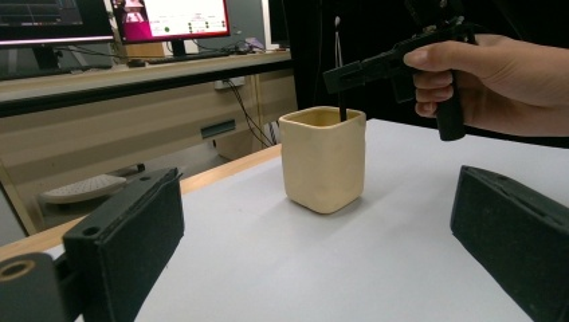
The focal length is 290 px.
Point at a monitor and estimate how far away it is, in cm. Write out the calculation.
Location: (172, 22)
Opposite edges: (118, 28), (228, 28)
Size in the image = 228 - 118 = 110 px
Physical size ≈ 58.4 cm
Depth = focal length * physical size / size in the image = 290 * 58.4 / 110 = 154.0 cm
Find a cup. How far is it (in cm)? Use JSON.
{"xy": [322, 141], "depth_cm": 29.9}
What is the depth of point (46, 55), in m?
1.420
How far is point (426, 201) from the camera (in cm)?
35.2
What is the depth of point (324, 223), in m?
0.328
